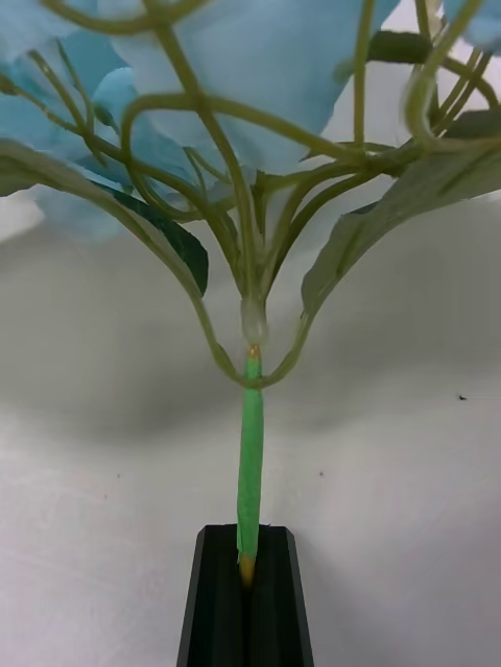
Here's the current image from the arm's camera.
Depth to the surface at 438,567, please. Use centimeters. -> 10.4 cm.
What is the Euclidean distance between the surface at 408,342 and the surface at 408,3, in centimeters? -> 11.5 cm.
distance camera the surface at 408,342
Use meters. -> 0.115 m.
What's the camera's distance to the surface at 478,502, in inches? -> 4.2 in.
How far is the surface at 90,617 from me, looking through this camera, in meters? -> 0.106 m.
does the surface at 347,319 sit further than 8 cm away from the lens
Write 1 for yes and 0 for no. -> 1
